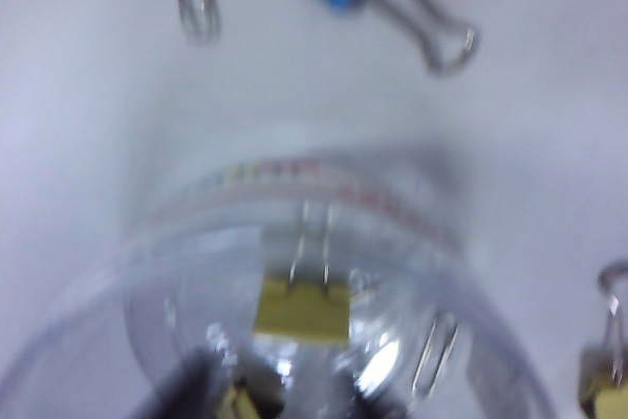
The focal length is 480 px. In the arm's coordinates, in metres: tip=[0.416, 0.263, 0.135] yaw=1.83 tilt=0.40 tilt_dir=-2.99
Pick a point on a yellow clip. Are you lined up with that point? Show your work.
Yellow clip: pixel (304, 311)
Going straight down, the gripper lands at: (292, 276)
Gap right in the image ≈ 0.004 m
Gap up in the image ≈ -0.007 m
Image right, in the arm's axes = (cos(yaw), sin(yaw)) = (cos(1.83), sin(1.83)) = (-0.256, 0.967)
Image up, in the arm's axes = (-sin(yaw), cos(yaw)) = (-0.967, -0.256)
Move = gap right · image right + gap up · image up = 0.004 · (-0.256, 0.967) + (-0.007) · (-0.967, -0.256) = (0.006, 0.006) m
New position = tip + move = (0.416, 0.263) + (0.006, 0.006) = (0.422, 0.269) m
Distance to move = √(0.006² + 0.006²) = 0.008 m
Lined up (within 0.02 m)? 0.008 < 0.02, so yes
